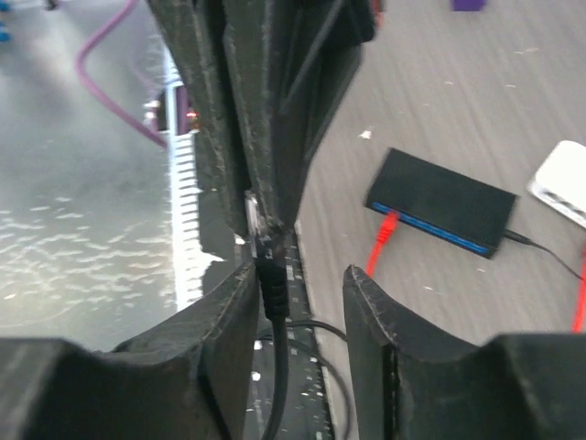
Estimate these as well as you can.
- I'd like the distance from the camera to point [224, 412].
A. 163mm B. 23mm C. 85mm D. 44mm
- C
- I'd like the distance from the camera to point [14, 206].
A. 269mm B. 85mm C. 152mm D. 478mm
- D
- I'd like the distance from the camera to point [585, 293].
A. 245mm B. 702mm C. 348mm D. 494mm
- C
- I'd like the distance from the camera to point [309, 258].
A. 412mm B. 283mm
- A
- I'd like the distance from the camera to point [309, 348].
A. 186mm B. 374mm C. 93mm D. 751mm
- B
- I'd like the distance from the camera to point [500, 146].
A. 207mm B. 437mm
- B
